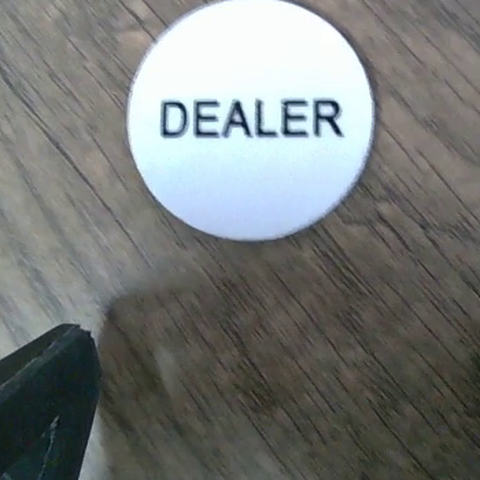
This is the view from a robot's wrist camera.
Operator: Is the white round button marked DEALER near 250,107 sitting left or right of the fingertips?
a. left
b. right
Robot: a. left
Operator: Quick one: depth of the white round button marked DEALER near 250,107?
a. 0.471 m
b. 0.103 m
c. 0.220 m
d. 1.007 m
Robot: b. 0.103 m
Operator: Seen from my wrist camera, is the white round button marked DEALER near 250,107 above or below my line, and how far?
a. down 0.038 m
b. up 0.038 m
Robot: b. up 0.038 m
